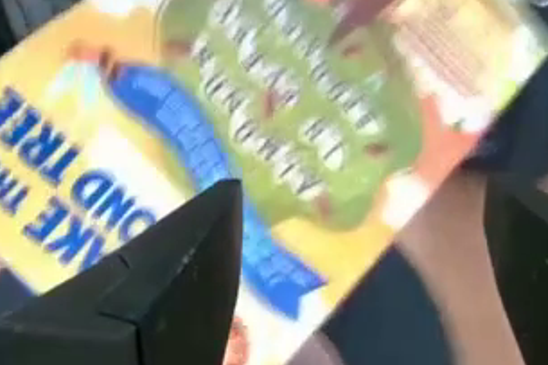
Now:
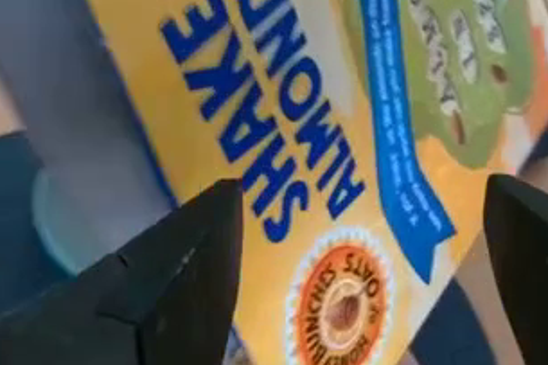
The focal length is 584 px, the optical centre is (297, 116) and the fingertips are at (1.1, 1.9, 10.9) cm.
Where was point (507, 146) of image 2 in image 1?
[389, 205]
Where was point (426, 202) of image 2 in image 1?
[289, 266]
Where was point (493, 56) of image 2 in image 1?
[365, 138]
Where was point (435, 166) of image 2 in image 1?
[298, 239]
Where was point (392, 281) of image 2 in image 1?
[254, 326]
